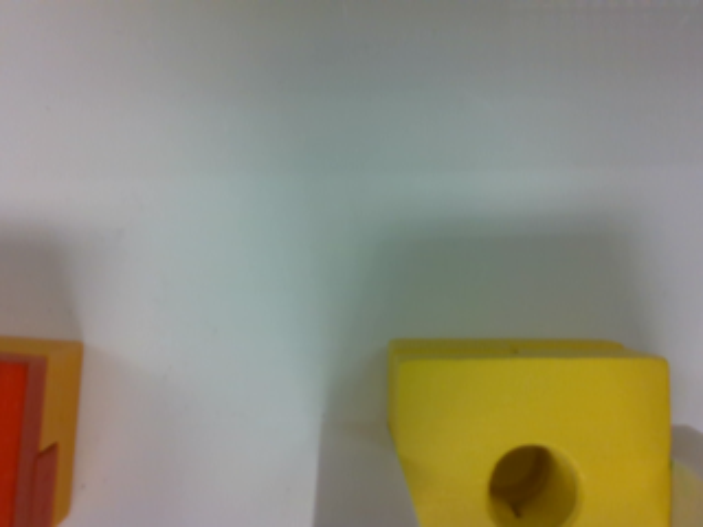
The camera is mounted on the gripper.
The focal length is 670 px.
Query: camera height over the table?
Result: 16 cm
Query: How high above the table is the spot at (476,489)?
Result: 3 cm
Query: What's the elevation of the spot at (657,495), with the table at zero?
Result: 3 cm
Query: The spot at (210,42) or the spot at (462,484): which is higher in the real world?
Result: the spot at (462,484)
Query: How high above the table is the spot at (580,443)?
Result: 3 cm
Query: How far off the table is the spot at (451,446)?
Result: 3 cm
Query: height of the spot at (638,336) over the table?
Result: 0 cm
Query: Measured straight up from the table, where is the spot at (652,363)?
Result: 3 cm
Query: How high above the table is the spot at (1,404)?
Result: 3 cm
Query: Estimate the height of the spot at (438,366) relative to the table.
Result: 3 cm
